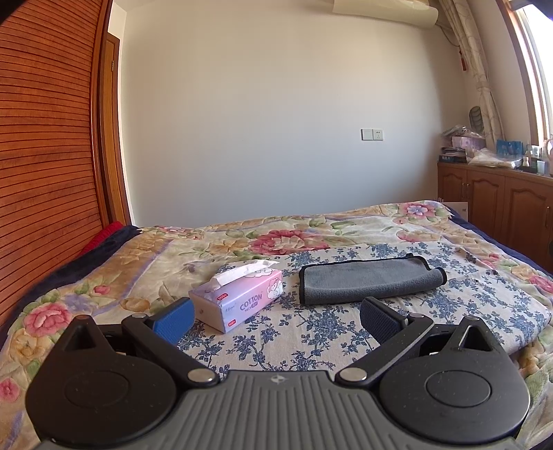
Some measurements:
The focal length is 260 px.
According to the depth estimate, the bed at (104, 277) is 579 mm from the camera.
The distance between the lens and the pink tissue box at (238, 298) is 396 mm.
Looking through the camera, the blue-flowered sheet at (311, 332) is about 370 mm away.
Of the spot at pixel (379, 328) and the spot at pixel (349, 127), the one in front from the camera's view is the spot at pixel (379, 328).
